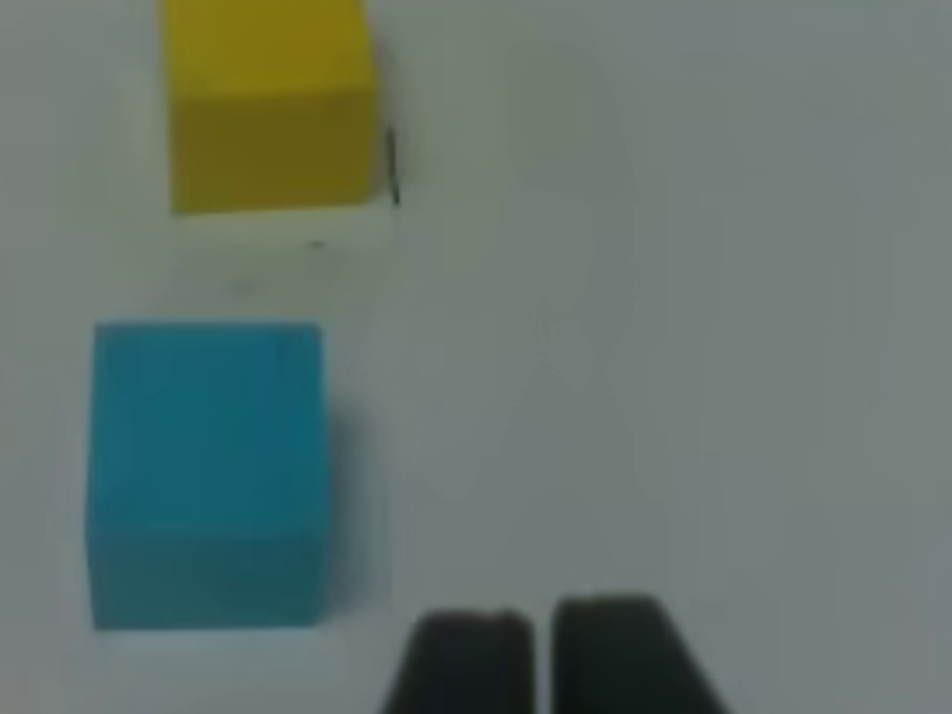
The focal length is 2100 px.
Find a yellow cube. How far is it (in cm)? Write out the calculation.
Pixel: (271, 50)
Endpoints: (168, 81), (377, 67)
Apparent size = √((377 − 168)² + (81 − 67)²) = 209 px
True size ≈ 4.0 cm
Distance = focal length × true size / apparent size = 2100 × 4.0 / 209 = 40.2 cm
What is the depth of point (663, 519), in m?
0.389
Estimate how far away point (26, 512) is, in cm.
38.2
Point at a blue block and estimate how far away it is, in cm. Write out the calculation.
Pixel: (208, 435)
Endpoints: (208, 327), (208, 628)
Apparent size = 628 − 327 = 301 px
True size ≈ 5.2 cm
Distance = focal length × true size / apparent size = 2100 × 5.2 / 301 = 36.3 cm
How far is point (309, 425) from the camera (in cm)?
35.7
